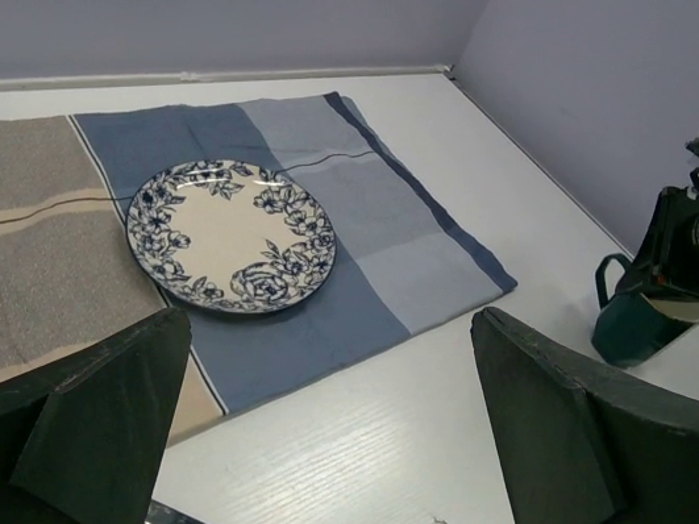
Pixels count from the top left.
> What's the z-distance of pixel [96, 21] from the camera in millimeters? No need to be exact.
628 mm
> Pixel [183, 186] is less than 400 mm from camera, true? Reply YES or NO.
NO
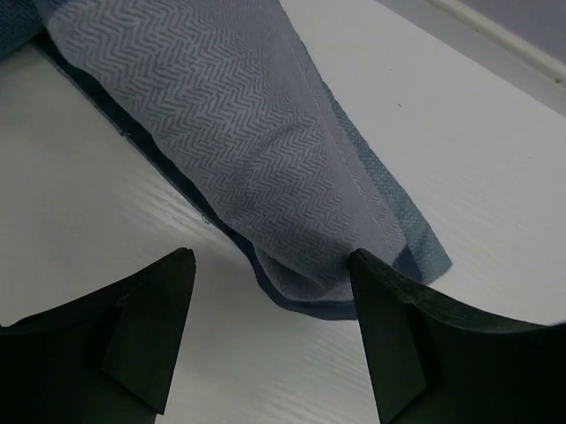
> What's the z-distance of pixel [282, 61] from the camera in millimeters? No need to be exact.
141 mm
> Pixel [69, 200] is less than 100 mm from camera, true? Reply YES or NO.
NO
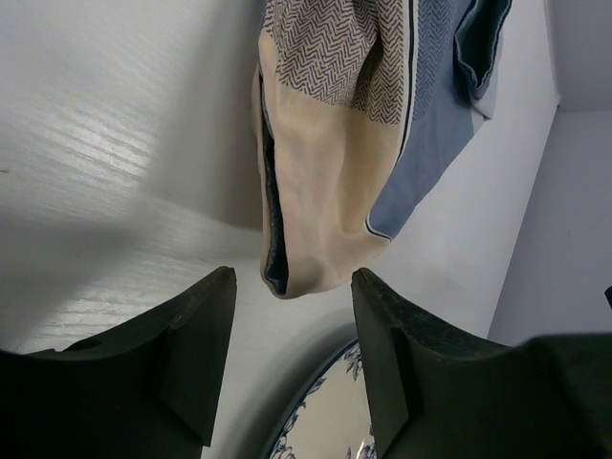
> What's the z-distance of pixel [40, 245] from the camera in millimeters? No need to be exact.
126 mm
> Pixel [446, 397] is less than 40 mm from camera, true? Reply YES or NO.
NO
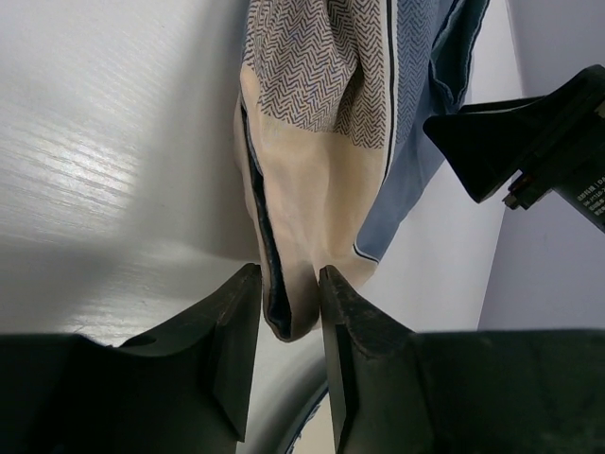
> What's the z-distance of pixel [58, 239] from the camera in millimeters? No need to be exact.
122 mm
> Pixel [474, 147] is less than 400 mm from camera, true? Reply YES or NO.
YES
